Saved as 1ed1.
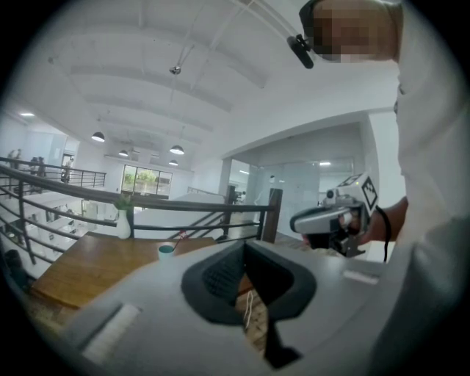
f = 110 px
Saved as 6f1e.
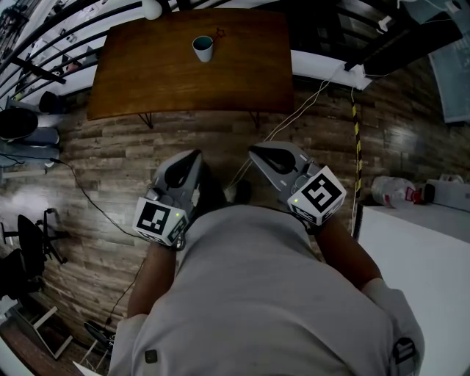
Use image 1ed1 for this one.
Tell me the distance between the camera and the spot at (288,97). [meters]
1.56 meters
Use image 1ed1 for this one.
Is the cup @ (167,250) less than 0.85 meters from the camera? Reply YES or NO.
YES
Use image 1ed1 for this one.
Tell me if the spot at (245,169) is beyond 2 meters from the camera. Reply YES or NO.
YES
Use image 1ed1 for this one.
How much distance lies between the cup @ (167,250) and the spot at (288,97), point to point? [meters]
2.56 meters
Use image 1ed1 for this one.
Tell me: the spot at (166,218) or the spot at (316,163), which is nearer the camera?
The spot at (166,218)
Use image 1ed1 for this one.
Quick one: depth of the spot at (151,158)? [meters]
5.61 meters
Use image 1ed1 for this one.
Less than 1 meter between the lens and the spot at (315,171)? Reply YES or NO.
NO
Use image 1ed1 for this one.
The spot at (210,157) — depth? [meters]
4.24 meters
